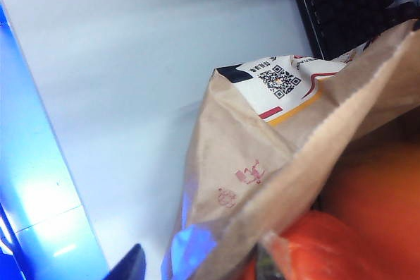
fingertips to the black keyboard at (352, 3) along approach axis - 372 mm.
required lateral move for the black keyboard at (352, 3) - Right.
